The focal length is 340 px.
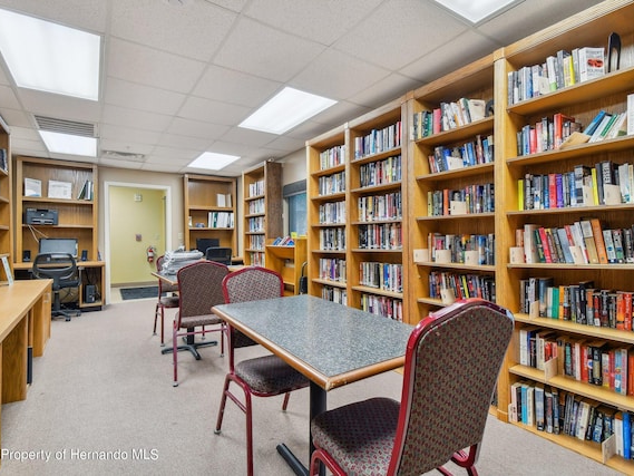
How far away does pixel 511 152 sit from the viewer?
2.18 meters

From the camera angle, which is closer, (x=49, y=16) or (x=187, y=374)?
(x=49, y=16)

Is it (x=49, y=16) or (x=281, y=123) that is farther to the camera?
(x=281, y=123)

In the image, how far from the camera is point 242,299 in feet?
6.84

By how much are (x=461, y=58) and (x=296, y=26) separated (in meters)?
1.26

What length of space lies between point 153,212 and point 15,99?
533 cm

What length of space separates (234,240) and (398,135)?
4547mm

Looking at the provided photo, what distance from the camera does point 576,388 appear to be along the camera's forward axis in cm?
184

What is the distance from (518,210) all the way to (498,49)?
1.11 metres

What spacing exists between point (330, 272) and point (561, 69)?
265 centimetres

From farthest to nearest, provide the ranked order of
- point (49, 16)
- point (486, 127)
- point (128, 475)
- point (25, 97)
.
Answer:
1. point (25, 97)
2. point (486, 127)
3. point (49, 16)
4. point (128, 475)

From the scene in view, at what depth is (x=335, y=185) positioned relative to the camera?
3777 millimetres

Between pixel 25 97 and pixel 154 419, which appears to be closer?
pixel 154 419

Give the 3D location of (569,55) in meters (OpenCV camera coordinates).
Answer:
(1.46, -1.06, 1.96)

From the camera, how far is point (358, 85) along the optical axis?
2.89 m

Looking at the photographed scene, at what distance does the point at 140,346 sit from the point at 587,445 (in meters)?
3.72

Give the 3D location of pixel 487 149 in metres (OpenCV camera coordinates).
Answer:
(1.21, -0.63, 2.41)

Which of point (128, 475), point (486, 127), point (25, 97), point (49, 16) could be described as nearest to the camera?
point (128, 475)

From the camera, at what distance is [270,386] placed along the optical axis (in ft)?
5.16

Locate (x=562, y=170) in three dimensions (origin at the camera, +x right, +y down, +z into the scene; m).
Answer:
(1.55, -0.43, 2.15)

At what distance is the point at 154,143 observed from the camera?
4431mm

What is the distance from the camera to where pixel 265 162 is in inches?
204

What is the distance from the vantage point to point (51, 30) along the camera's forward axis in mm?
2093
